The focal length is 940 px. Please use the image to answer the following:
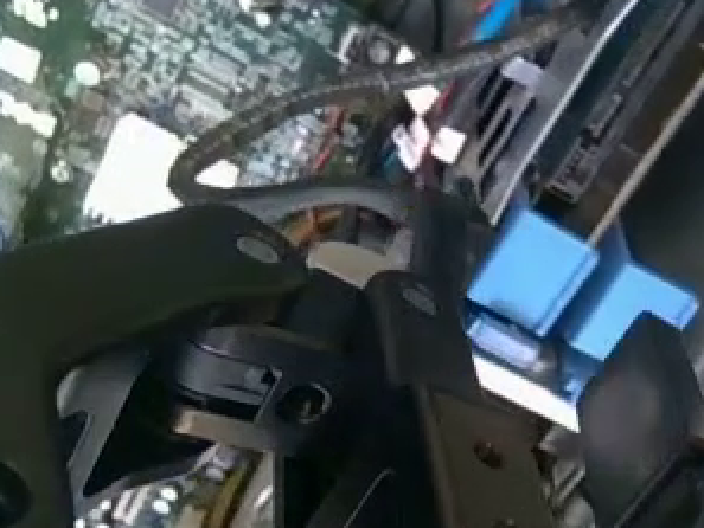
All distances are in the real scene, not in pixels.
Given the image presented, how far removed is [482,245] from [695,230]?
0.085 meters

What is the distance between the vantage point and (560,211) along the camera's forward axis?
8.38 inches

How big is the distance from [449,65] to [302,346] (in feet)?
0.404

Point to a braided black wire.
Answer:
(299, 102)

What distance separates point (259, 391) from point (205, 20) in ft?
0.825

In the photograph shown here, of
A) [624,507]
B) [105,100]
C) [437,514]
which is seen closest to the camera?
[437,514]

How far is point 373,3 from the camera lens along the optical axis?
33.5 centimetres

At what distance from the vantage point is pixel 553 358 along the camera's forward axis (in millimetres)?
234

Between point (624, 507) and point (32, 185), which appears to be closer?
point (624, 507)

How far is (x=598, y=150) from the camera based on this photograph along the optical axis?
20.5cm

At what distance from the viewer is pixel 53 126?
1.202 ft

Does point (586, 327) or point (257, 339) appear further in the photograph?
point (586, 327)

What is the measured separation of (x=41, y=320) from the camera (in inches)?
3.52

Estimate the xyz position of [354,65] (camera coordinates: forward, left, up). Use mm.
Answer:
(340, -2, 70)

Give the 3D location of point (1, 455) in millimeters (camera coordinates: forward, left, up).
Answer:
(75, 26, -15)

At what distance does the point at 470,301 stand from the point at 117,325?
142 millimetres

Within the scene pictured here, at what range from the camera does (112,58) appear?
0.352m

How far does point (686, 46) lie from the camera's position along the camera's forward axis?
7.52 inches
